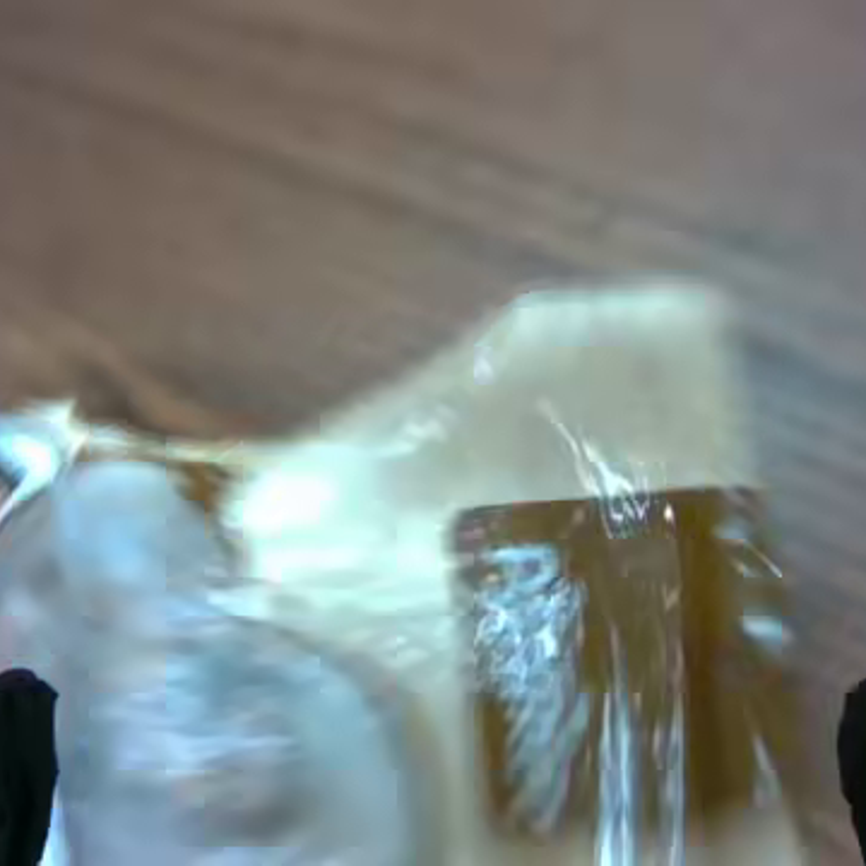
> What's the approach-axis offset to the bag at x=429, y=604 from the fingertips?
9.9 cm
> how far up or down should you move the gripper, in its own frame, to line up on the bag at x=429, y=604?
5.8 cm down
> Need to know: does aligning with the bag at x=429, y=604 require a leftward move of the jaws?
yes
